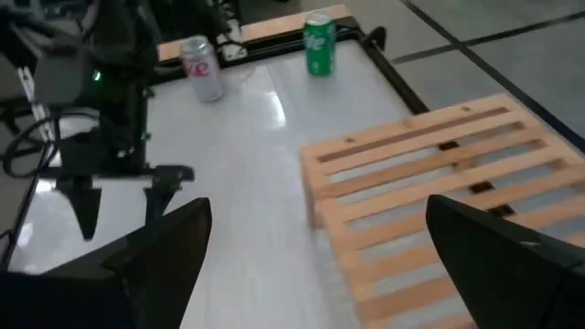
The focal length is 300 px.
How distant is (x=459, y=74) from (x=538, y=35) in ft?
2.422

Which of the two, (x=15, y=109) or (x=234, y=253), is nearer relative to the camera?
(x=234, y=253)

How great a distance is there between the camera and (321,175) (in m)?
0.299

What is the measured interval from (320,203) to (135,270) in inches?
8.71

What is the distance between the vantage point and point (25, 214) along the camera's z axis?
1.700 ft

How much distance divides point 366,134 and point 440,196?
23.2 cm

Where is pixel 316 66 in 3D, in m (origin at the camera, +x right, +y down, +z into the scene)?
(0.052, -0.213, 0.645)

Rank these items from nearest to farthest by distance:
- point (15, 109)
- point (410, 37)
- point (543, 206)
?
point (543, 206)
point (15, 109)
point (410, 37)

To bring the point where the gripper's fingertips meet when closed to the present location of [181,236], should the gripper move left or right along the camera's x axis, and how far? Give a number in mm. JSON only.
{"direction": "left", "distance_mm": 42}

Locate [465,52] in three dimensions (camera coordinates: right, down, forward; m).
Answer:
(1.170, -0.757, 1.998)

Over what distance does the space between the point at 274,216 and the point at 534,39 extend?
2.448 metres

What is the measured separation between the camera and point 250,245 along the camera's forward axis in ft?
1.458

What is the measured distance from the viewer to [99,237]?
1.569 feet

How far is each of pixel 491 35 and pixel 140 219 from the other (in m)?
2.517

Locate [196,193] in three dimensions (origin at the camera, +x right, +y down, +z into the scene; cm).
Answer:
(-16.6, 4.9, 51.2)

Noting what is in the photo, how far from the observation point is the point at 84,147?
327 millimetres

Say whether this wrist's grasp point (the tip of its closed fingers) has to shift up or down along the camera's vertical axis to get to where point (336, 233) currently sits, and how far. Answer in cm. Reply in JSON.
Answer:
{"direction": "down", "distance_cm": 4.1}

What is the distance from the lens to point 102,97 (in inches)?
12.58

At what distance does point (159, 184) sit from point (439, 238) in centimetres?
34.2

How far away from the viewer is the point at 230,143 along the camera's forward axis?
1.889 feet

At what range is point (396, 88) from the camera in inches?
24.17

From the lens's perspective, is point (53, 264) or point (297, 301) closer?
point (297, 301)

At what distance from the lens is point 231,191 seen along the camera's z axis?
50.6cm

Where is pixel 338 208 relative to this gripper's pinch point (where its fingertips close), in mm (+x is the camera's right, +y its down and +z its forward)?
(32, 22, 164)

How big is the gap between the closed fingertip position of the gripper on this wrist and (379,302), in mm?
150

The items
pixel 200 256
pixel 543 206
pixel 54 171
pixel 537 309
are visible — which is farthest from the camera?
pixel 54 171
